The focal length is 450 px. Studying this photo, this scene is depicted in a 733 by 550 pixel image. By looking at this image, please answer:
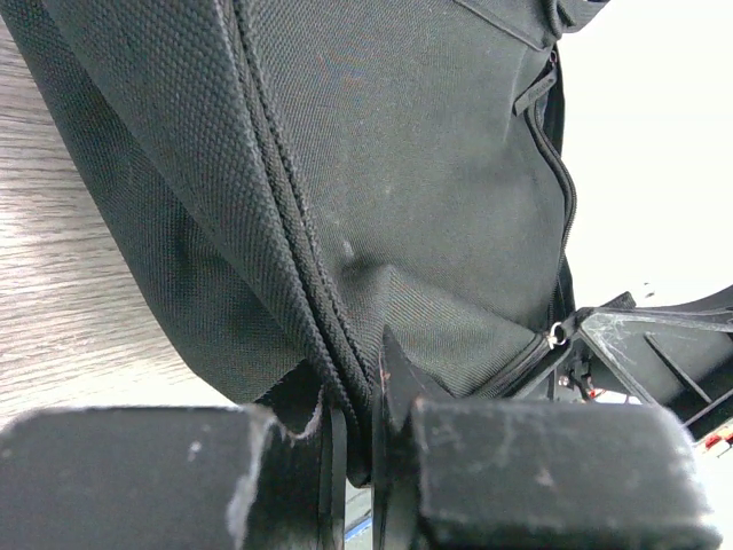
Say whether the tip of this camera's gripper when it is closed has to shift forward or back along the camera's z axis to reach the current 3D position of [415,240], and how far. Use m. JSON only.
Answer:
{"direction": "forward", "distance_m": 0.067}

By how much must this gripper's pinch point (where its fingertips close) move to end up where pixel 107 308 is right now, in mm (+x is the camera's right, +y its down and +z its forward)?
(-91, -7, 12)

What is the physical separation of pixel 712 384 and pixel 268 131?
10.71 inches

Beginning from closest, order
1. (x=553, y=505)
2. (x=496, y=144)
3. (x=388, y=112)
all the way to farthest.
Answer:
(x=553, y=505), (x=388, y=112), (x=496, y=144)

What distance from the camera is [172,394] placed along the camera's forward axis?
7.12 inches

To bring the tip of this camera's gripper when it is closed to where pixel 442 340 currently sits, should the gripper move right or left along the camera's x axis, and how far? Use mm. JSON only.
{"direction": "right", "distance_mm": 38}

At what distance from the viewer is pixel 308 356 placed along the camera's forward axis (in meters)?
0.100

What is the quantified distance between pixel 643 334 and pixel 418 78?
0.179 metres

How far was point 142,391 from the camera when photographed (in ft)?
0.567

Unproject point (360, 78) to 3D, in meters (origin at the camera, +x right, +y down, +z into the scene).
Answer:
(-0.003, -0.082, 0.185)

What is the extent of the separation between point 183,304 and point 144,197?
3.3 centimetres

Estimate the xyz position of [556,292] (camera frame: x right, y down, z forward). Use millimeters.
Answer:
(137, 11, 327)

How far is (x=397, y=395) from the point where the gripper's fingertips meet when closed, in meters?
0.065

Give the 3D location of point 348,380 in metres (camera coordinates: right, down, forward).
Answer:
(-0.004, 0.023, 0.100)

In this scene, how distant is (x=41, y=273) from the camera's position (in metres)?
0.147

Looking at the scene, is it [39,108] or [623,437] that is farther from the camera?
[39,108]

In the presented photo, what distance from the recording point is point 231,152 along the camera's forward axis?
0.290ft

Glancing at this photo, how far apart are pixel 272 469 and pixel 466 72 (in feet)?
0.793

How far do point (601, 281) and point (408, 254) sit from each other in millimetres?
405

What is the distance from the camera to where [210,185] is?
0.304ft

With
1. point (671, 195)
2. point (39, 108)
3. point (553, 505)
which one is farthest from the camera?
point (671, 195)

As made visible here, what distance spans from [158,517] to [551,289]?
0.323 meters

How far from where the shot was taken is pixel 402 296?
192 millimetres

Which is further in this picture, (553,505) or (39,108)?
(39,108)

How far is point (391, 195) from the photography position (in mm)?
204

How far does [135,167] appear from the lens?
12.4 centimetres

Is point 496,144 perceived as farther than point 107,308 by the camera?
Yes
